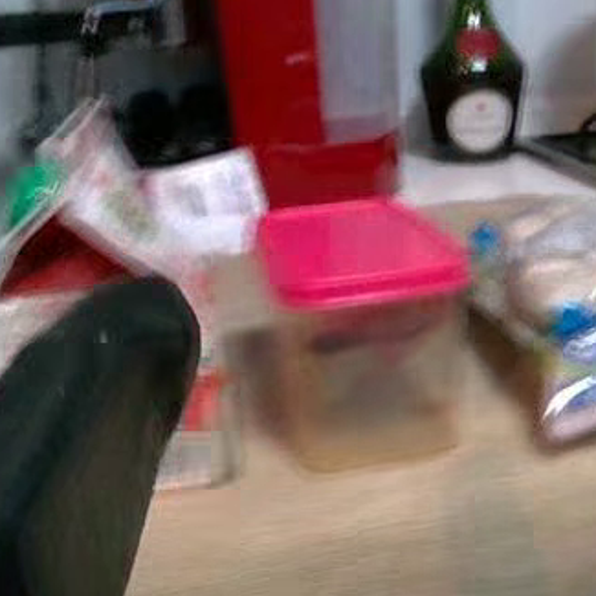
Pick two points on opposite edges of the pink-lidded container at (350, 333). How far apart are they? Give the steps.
Real size ≈ 5.6 cm
Endpoints: (280, 343), (462, 318)
Size in pixels = √((462 - 280)² + (343 - 318)²) = 184 px
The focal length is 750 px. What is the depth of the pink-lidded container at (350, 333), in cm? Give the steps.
Distance = focal length × real size / size in pixels = 750 × 5.6 / 184 = 22.8 cm
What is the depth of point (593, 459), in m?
0.232
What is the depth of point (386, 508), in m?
0.218
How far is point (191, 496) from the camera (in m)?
0.227
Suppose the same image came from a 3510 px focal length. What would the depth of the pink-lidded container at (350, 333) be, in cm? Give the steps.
Distance = focal length × real size / size in pixels = 3510 × 5.6 / 184 = 106.8 cm
